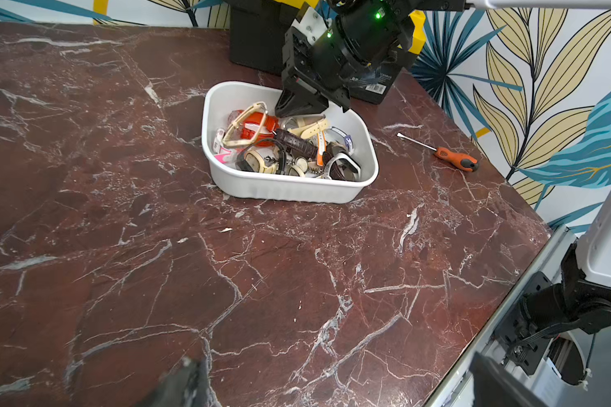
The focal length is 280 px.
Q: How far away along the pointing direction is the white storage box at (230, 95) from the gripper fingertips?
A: About 35.9 cm
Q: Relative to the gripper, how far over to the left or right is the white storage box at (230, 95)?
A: 15.3 cm to the left
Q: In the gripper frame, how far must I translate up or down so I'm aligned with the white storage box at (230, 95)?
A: 5.1 cm up
